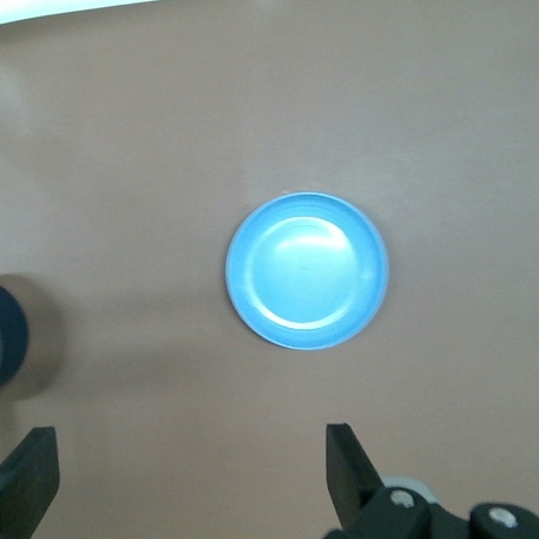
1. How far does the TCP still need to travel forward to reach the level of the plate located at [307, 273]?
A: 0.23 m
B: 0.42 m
B
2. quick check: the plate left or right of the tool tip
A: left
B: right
B
